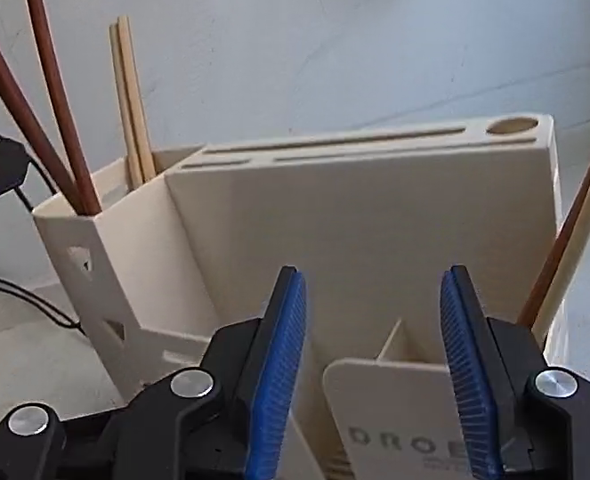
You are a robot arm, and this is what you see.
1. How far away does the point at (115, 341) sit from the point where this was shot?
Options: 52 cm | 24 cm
24 cm
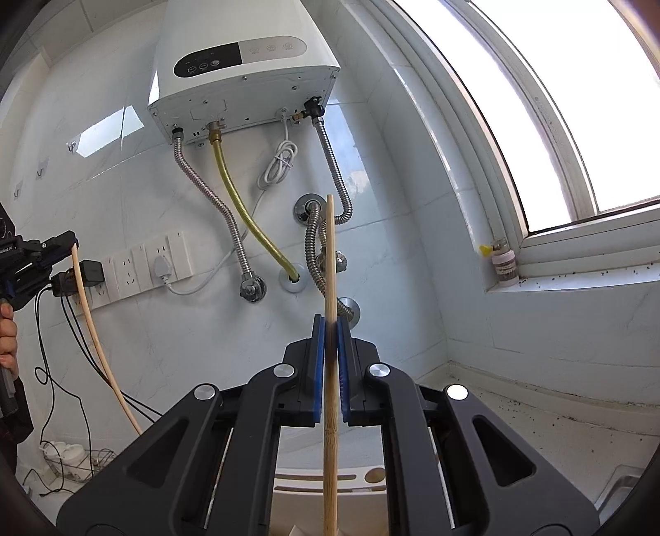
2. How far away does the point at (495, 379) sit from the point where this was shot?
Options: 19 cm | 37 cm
37 cm
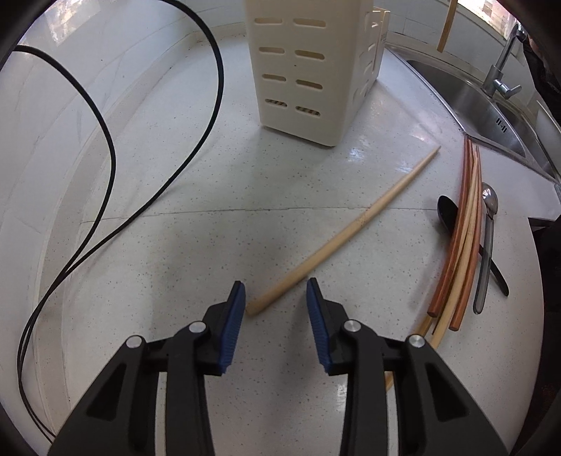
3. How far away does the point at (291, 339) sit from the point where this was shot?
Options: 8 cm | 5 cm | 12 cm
12 cm
